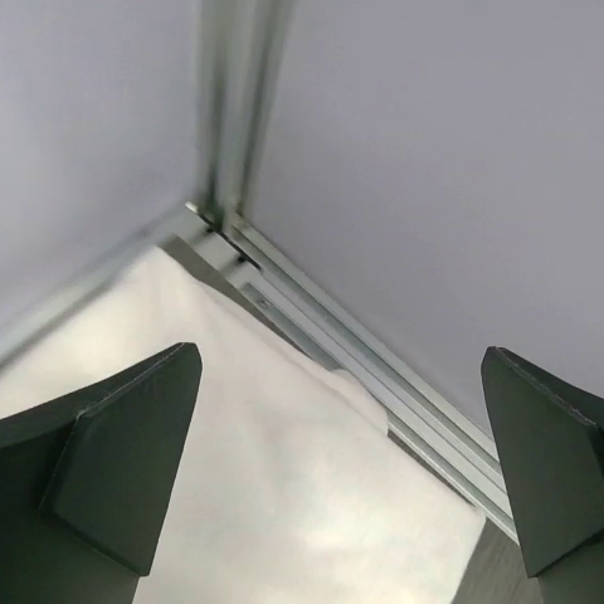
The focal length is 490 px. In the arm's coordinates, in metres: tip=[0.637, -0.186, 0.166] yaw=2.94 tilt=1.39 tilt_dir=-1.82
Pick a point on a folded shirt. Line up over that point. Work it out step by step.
Folded shirt: pixel (307, 441)
Going straight down, the gripper lands at: (278, 458)
Error right in the image ≈ 0.016 m
Error up in the image ≈ 0.010 m
Image right, in the arm's axes = (cos(yaw), sin(yaw)) = (cos(2.94), sin(2.94)) = (-0.980, 0.200)
Image up, in the arm's axes = (-sin(yaw), cos(yaw)) = (-0.200, -0.980)
Move = error right · image right + error up · image up = 0.016 · (-0.980, 0.200) + 0.010 · (-0.200, -0.980) = (-0.018, -0.007) m
Goal = tip + move = (0.637, -0.186) + (-0.018, -0.007) = (0.619, -0.193) m
Length of the move = √((-0.018)² + (-0.007)²) = 0.019 m
Already lined up (within 0.02 m)? 0.019 < 0.02, so yes
